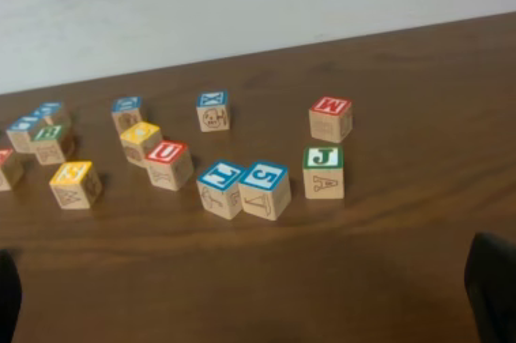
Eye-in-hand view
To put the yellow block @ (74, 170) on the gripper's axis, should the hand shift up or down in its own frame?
down
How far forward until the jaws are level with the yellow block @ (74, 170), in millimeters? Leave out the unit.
263
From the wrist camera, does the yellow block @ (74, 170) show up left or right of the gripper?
left
